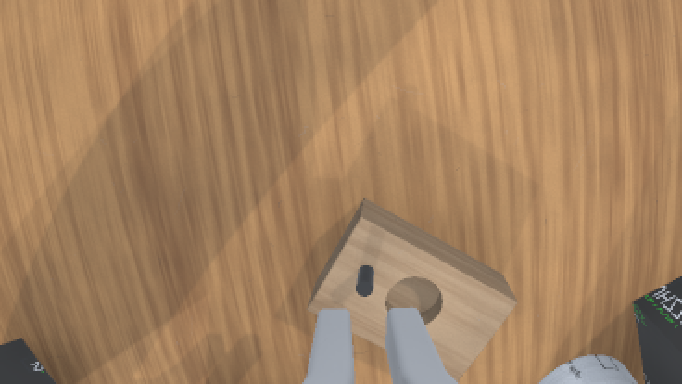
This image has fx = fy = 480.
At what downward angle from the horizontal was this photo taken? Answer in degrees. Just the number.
75
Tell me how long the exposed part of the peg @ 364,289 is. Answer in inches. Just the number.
0.7
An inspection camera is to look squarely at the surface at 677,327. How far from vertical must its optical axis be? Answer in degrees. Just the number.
90
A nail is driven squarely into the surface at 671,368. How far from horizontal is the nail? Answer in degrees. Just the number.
0
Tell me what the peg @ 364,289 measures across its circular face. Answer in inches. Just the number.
0.3
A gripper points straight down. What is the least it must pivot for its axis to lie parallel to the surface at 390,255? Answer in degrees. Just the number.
90
